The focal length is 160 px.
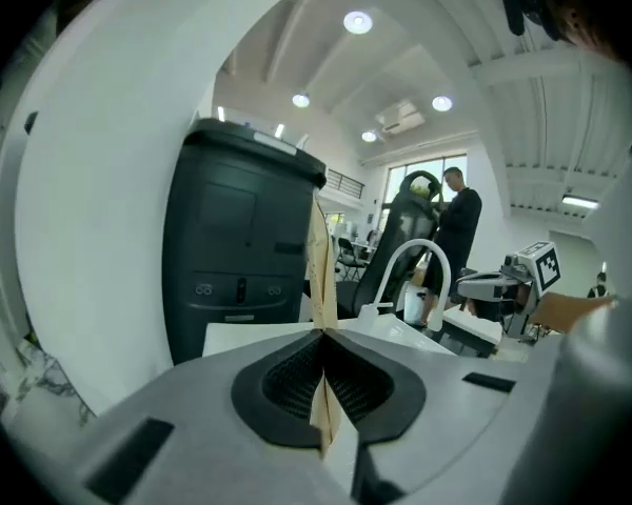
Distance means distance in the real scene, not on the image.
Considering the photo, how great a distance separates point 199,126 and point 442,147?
19.628 ft

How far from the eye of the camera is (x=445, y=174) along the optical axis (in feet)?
4.071

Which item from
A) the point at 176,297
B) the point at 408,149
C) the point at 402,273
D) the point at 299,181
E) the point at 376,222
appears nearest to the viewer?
the point at 176,297

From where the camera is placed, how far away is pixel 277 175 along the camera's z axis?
46.7cm

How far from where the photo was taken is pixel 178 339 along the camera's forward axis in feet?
1.287

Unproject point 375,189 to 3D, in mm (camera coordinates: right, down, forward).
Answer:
(2506, -2642, 6228)

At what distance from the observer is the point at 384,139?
16.447 feet

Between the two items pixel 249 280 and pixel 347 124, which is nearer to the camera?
pixel 249 280

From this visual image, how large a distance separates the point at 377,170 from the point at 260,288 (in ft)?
23.759

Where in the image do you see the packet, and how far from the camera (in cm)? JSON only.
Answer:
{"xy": [319, 259], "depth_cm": 12.0}

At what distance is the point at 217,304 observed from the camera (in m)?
0.449

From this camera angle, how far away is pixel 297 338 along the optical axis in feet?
0.318

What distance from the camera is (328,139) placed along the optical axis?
515.5 centimetres

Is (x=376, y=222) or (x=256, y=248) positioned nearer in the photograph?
(x=256, y=248)

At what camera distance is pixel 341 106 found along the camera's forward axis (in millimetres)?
4144

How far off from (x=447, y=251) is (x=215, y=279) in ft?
5.380

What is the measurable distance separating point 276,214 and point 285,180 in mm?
116

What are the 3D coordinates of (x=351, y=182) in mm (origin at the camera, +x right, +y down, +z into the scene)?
(1467, -2915, 6222)
